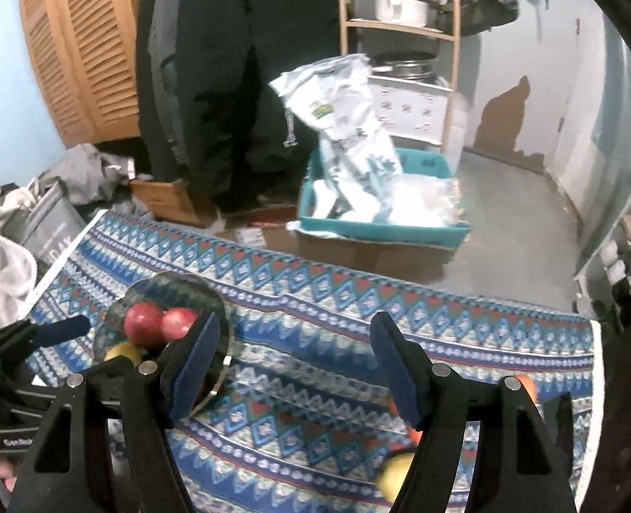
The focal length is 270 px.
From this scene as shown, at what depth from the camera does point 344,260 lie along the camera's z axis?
58.0 centimetres

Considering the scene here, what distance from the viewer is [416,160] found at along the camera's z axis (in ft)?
2.087

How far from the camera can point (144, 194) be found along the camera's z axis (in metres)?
0.895

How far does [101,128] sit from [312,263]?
37.08 inches

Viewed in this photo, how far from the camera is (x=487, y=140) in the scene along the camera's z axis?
125.1cm

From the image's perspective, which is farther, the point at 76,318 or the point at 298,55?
the point at 298,55

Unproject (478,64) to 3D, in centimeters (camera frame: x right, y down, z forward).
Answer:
(60.7, -67.0, 64.2)

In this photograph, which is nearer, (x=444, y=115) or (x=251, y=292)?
(x=251, y=292)

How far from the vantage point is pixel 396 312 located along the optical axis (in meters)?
0.355

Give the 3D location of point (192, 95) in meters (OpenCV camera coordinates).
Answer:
(-0.240, -0.323, 0.426)

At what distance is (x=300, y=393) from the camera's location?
291 mm

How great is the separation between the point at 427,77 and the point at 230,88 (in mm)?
541

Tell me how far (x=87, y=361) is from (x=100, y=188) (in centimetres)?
67.1

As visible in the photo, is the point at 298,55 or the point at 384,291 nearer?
the point at 384,291

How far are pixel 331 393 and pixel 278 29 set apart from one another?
650mm

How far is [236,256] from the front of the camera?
16.72 inches

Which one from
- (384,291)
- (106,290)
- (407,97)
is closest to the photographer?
(384,291)

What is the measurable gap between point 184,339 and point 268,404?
0.780ft

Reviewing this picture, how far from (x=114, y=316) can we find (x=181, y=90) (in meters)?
0.461

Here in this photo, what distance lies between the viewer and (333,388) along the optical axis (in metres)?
0.300

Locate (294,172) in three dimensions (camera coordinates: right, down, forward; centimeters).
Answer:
(-5.0, -21.1, 64.8)

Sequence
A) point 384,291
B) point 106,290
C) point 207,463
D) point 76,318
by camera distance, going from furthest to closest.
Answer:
point 106,290 → point 384,291 → point 207,463 → point 76,318

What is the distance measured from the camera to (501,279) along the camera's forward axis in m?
0.803
